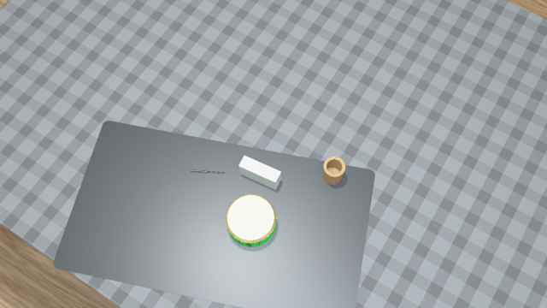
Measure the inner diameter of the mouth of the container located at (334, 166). 2.7 cm
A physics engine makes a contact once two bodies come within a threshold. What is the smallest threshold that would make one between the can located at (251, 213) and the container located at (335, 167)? 10.6 cm
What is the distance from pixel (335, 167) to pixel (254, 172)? 14.6 cm
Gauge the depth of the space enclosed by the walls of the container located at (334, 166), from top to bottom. 3.5 cm
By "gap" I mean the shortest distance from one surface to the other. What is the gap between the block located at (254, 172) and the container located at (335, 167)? 7.4 cm
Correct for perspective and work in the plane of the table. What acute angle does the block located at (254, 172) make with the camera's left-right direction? 26°
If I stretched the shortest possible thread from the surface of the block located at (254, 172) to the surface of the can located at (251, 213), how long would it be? 3.0 cm
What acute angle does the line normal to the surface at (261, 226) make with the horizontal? 90°
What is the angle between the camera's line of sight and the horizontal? 67°
